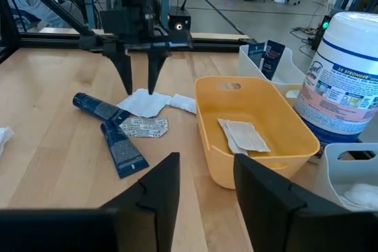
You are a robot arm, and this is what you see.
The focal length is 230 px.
end effector lateral offset to the sachet at (x=244, y=136) = 9 cm right
the sachet at (x=244, y=136) camera depth = 39 cm
